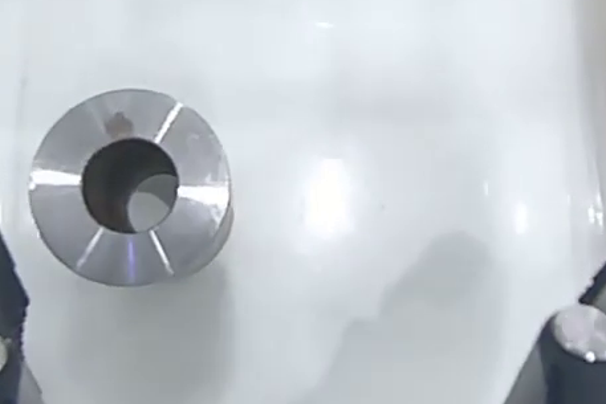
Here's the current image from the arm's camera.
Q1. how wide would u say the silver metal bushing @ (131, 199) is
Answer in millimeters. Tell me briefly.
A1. Close to 37 mm.

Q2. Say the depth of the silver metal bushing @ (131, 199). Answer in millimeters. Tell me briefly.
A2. 130 mm or so.

